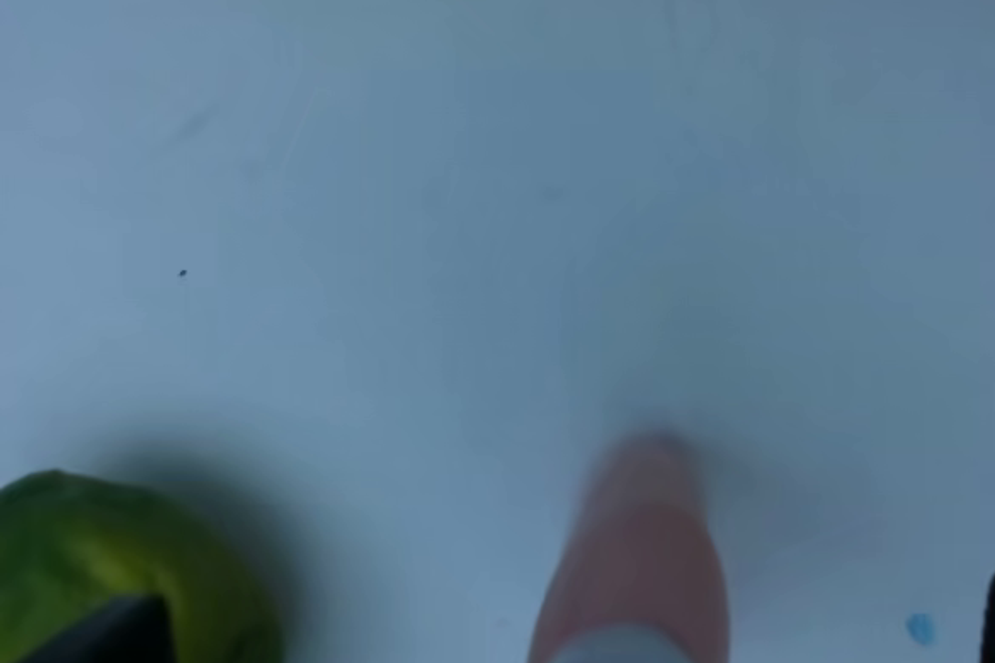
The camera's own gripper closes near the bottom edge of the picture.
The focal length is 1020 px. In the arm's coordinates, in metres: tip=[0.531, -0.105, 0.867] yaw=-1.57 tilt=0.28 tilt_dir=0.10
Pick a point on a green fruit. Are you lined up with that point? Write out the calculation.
Green fruit: pixel (85, 543)
Spot straight below the gripper: (575, 429)
Gap right in the image ≈ -0.107 m
Gap up in the image ≈ -0.017 m
Image right, in the arm's axes = (cos(yaw), sin(yaw)) = (cos(-1.57), sin(-1.57)) = (0.001, -1.000)
Image up, in the arm's axes = (-sin(yaw), cos(yaw)) = (1.000, 0.001)
Move = gap right × image right + gap up × image up = -0.107 × (0.001, -1.000) + (-0.017) × (1.000, 0.001) = (-0.017, 0.107) m
New position = tip + move = (0.531, -0.105) + (-0.017, 0.107) = (0.514, 0.002) m
Distance to move = √((-0.017)² + 0.107²) = 0.108 m
Lined up (within 0.02 m)? 0.108 ≥ 0.02, so no
